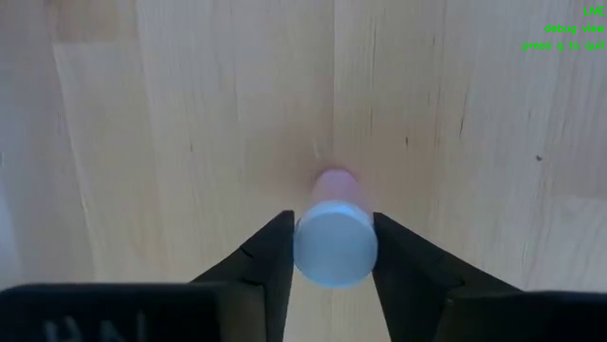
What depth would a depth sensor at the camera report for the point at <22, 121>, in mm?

Around 162 mm.

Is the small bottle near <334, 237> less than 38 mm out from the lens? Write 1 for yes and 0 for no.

0

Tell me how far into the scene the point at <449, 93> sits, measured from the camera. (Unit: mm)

Around 135 mm.

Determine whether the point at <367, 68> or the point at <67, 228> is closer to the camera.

The point at <367, 68>.

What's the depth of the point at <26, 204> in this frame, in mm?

Around 174 mm.

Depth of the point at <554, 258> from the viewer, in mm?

Around 147 mm.

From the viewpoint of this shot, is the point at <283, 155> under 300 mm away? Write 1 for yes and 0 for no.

1

